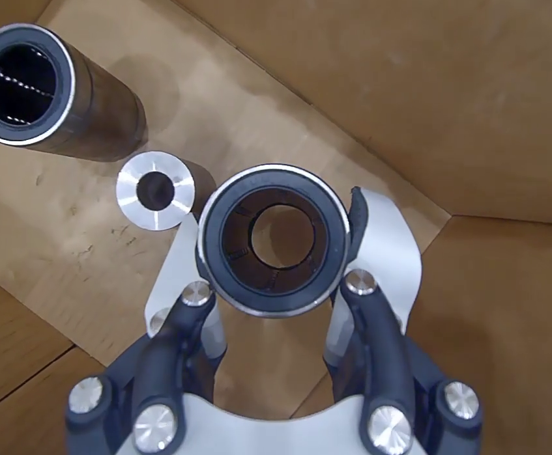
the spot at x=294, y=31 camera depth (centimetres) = 12.2
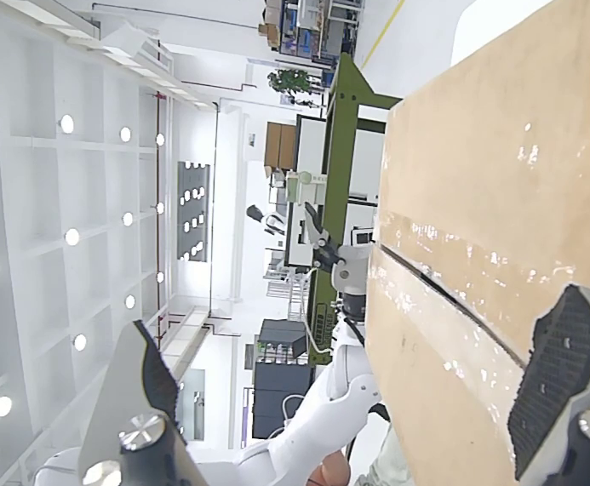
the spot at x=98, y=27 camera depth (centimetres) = 554.0
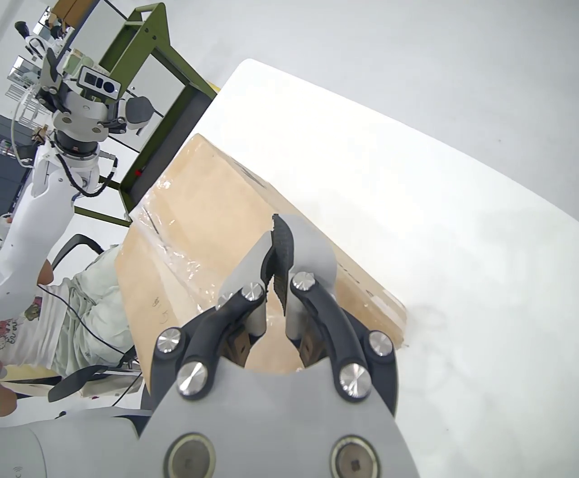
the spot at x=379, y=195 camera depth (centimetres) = 29.7
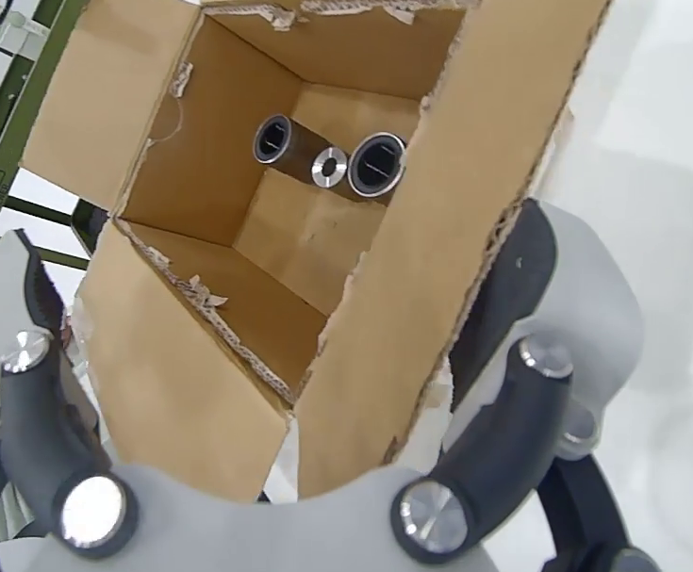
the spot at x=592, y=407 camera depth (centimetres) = 8.7
